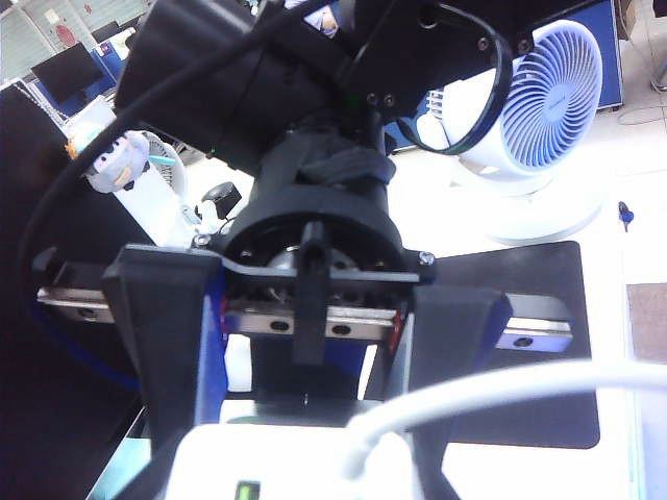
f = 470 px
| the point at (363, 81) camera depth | 0.18 m. |
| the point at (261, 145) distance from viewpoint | 0.19 m. |
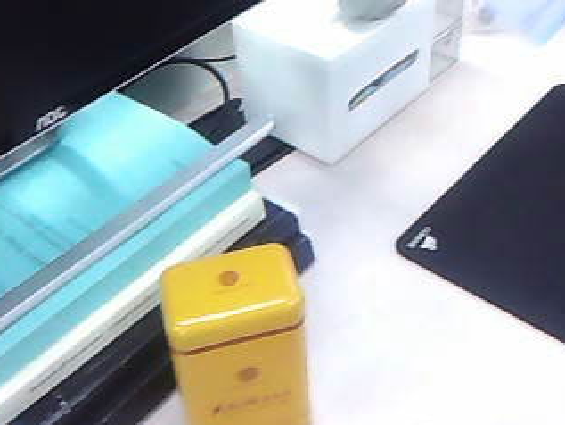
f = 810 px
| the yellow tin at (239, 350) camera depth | 0.50 m. |
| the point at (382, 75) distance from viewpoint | 0.78 m. |
